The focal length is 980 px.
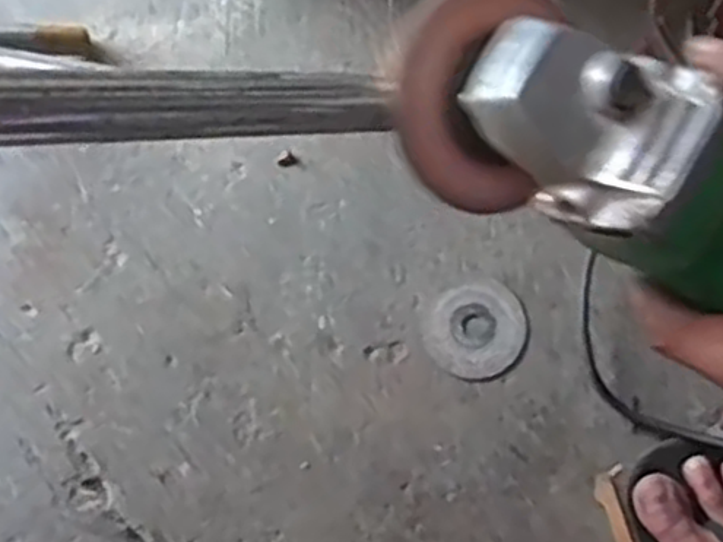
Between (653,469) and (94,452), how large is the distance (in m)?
0.371

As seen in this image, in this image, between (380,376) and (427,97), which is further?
(380,376)

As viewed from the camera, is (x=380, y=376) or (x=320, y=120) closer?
(x=320, y=120)

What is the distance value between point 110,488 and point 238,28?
0.336m

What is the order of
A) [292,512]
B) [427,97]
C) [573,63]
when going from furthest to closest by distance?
1. [292,512]
2. [427,97]
3. [573,63]

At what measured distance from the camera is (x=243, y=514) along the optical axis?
0.650 metres

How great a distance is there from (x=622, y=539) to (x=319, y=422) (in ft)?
0.711

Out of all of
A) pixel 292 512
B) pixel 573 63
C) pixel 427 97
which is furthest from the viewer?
pixel 292 512

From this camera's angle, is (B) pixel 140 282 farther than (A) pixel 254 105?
Yes

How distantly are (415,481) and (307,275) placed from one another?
159 mm

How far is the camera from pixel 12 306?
0.678m

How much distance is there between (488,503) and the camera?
2.123ft

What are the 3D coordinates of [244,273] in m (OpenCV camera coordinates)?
(-0.081, 0.002, 0.682)

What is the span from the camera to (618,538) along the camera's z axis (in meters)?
0.639

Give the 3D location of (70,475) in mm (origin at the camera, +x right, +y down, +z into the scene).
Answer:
(-192, 135, 657)

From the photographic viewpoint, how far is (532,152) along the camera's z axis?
0.335m

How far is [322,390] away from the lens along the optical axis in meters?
0.666

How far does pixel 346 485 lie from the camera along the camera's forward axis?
2.135ft

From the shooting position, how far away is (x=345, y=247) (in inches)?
26.93

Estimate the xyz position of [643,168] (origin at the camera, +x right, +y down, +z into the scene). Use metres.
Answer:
(0.095, -0.034, 0.324)

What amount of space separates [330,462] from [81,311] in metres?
0.199

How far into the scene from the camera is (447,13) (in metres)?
0.364

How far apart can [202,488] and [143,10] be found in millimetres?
347
